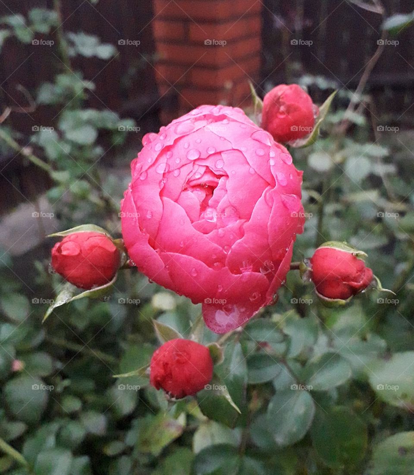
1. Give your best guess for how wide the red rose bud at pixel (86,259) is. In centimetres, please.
2 centimeters.
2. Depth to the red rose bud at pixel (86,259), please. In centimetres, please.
21 centimeters.
